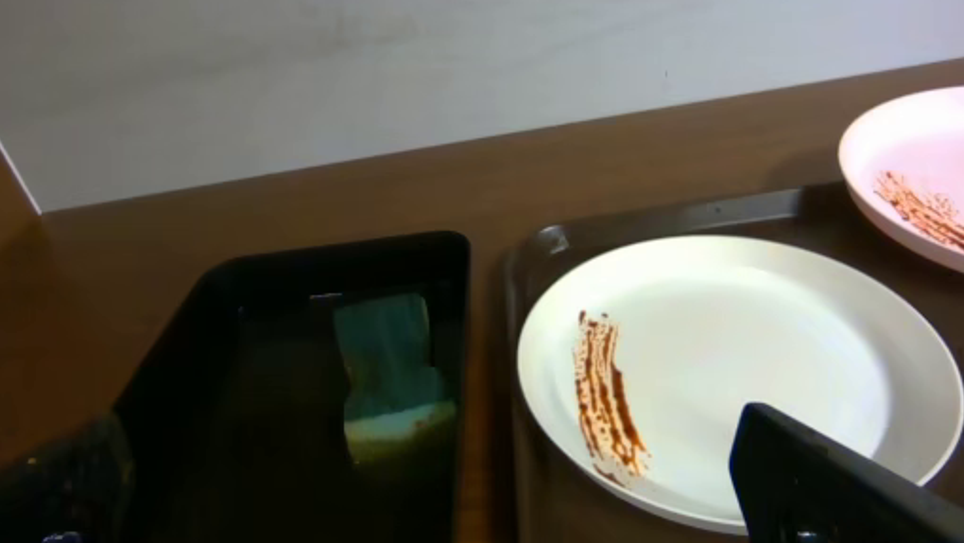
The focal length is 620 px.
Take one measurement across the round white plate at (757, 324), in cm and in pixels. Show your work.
Real size ≈ 18.1 cm
Edges: (544, 428), (926, 322)
Size in pixels = √((926 − 544)² + (428 − 322)²) = 396 px
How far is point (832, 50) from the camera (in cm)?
55.8
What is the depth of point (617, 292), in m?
0.363
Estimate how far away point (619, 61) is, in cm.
57.6
